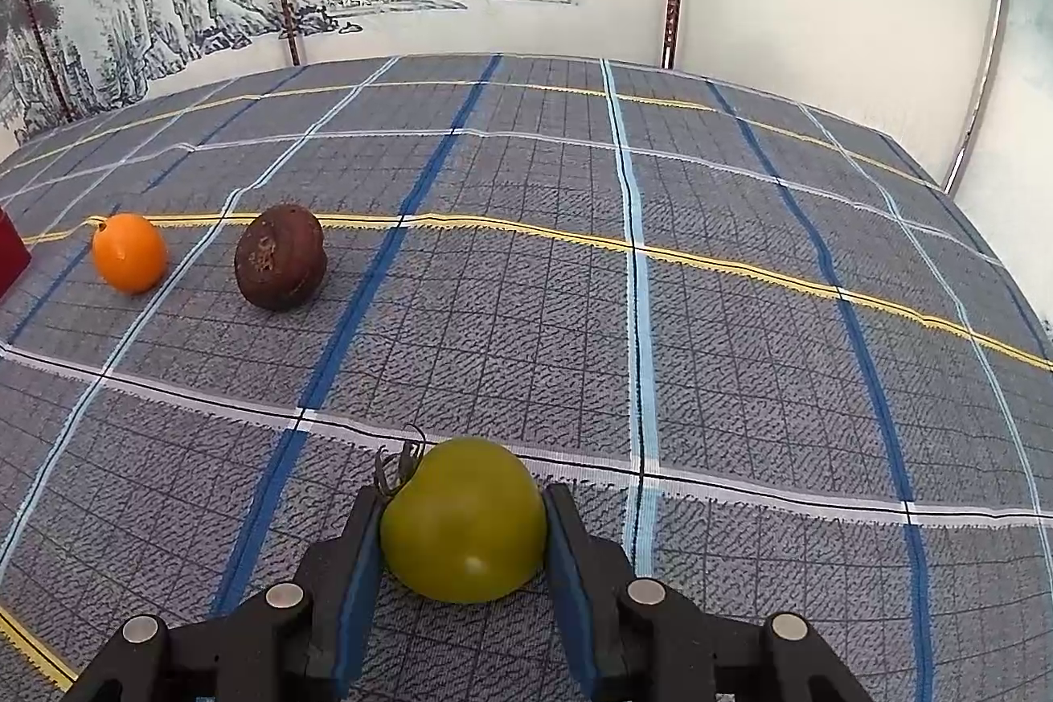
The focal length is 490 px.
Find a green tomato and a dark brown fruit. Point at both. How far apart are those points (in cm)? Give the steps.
Green tomato: at (462, 533), depth ~ 9.5 cm
Dark brown fruit: at (279, 261), depth ~ 17.0 cm
Difference across the image ~ 9.9 cm
Depth difference = 17.0 - 9.5 = 7.5 cm
Distance = sqrt(difference across the image**2 + depth difference**2) = sqrt(9.9**2 + 7.5**2) = 12.4 cm
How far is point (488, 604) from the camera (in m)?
0.112
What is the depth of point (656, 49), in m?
0.458
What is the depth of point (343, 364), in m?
0.164
